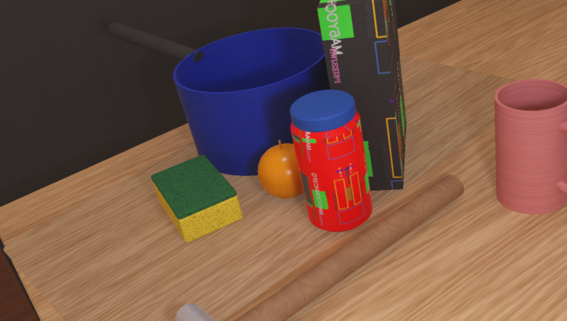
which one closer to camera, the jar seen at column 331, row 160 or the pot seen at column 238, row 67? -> jar
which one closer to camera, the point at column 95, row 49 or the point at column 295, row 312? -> point at column 295, row 312
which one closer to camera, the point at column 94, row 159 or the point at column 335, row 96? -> point at column 335, row 96
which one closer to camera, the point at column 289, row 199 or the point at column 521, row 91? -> point at column 521, row 91
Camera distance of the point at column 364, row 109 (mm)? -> 660
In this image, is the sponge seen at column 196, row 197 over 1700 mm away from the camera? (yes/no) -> no
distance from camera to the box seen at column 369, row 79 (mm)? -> 641
